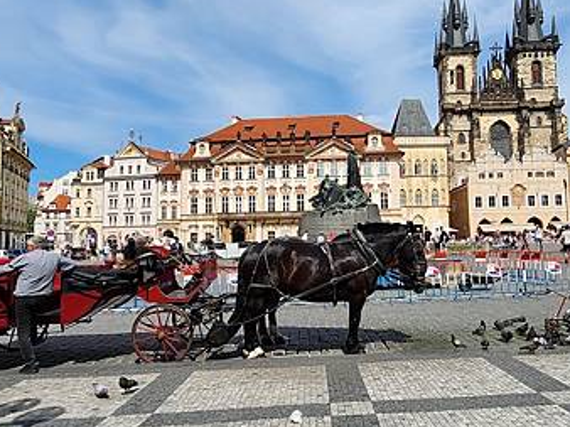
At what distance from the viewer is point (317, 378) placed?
6.88 meters

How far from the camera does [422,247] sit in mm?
8758

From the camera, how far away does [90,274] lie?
8291 millimetres

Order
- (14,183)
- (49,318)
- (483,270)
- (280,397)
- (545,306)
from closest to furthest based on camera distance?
1. (280,397)
2. (49,318)
3. (545,306)
4. (483,270)
5. (14,183)

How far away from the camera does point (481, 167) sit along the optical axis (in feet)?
246

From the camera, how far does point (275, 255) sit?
8496 millimetres

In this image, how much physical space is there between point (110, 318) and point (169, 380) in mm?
7520

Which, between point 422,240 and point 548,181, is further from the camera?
point 548,181

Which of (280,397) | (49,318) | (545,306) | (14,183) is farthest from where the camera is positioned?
(14,183)

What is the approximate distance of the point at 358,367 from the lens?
743 cm

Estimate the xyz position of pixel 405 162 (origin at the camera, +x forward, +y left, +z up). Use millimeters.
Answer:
(75886, -15821, 6587)

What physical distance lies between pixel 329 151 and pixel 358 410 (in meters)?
64.6

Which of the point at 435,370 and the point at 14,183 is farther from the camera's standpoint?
the point at 14,183

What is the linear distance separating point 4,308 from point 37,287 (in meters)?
0.76

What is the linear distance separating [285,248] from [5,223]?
209 feet

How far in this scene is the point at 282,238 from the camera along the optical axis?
8983 mm

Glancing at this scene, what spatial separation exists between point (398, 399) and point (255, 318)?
9.72 ft

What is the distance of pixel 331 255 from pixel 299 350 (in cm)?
154

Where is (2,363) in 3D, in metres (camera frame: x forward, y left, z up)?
(8.76, 3.90, -2.09)

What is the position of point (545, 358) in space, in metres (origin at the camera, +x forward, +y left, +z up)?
(7.64, -3.48, -1.94)

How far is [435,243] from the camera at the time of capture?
3721 cm

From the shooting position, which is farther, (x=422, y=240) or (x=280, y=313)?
(x=280, y=313)

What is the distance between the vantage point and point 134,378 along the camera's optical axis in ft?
24.3
